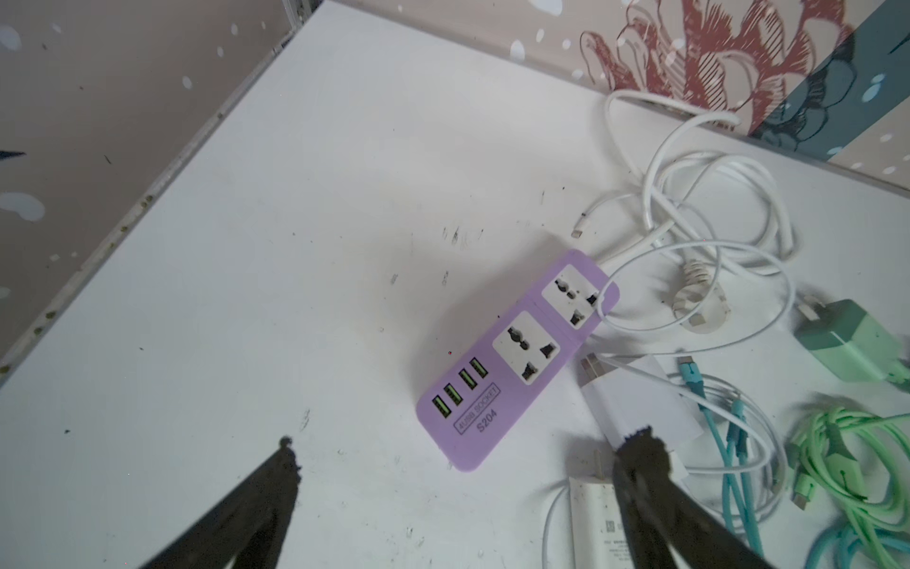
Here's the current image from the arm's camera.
Prompt: On a mirror-reversed display of this view, which side of the green charger at (829, 338) would the purple power strip at (472, 406) show up on, left or right?
Response: right

Prompt: Which way would you flick the green charger at (829, 338), left or right from the camera's view, to widen its gap to the purple power strip at (472, 406)?
Response: right

